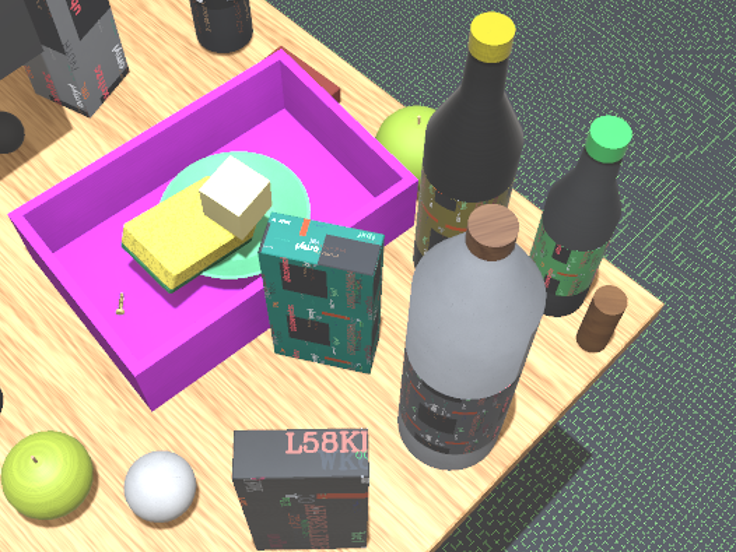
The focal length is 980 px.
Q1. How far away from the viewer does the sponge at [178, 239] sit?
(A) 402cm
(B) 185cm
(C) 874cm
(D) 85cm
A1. D

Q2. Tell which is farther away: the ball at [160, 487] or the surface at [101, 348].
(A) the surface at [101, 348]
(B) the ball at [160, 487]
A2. A

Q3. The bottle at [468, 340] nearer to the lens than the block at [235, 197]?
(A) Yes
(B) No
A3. A

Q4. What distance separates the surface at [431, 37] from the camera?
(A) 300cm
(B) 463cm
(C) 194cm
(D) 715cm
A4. C

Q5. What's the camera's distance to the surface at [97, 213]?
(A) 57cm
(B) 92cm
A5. B

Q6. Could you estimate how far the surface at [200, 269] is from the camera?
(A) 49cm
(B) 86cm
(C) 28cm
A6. B

